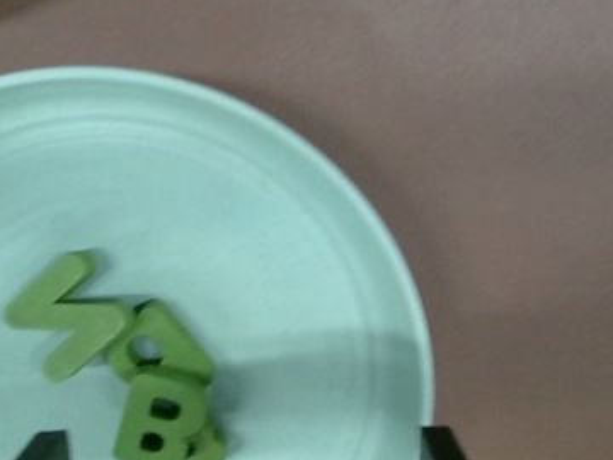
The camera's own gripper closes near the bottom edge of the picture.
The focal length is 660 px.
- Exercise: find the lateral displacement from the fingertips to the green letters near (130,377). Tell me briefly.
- It's 3.9 cm to the left.
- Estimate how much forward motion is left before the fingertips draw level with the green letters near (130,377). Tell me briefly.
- I'd say 4.4 cm.
